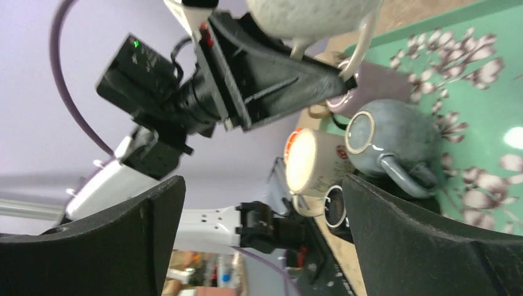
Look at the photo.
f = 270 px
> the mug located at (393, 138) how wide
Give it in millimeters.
about 103 mm
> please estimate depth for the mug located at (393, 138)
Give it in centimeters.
about 28.3 cm
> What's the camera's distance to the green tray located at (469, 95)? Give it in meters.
about 0.291 m
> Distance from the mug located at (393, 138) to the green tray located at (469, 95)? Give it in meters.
about 0.102 m
